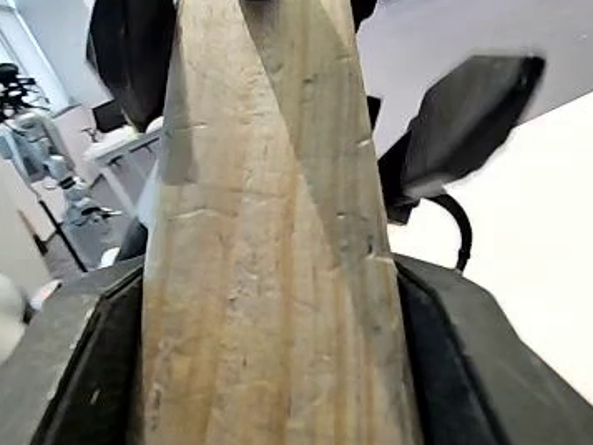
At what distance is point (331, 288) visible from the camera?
0.075 m

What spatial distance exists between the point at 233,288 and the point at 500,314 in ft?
0.125

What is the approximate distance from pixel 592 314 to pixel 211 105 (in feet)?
1.217

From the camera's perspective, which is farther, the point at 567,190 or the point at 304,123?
the point at 567,190

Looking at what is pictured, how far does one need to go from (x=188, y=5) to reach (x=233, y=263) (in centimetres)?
5.5

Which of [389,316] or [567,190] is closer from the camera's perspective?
[389,316]

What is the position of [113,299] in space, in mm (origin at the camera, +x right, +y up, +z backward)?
(-26, -11, -70)

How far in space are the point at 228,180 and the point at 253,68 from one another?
2.3 cm

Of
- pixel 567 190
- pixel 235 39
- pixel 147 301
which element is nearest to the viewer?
pixel 147 301

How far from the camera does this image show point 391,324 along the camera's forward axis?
0.073 metres

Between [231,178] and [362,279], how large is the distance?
1.05 inches

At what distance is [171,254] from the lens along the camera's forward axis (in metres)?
0.078

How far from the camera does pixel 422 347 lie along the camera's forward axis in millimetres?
72

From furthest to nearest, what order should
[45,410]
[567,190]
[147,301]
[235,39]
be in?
[567,190] → [235,39] → [147,301] → [45,410]

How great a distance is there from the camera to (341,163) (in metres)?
0.083

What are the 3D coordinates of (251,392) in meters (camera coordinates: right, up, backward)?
(-0.006, -0.023, -0.069)

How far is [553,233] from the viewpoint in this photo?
0.468 meters

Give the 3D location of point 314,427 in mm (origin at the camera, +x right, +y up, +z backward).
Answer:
(2, -27, -67)

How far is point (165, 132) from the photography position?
0.300ft

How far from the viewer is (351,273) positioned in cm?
7.6

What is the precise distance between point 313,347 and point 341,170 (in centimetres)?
2.9

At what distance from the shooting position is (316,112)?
8.7cm

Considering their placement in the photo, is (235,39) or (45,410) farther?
(235,39)
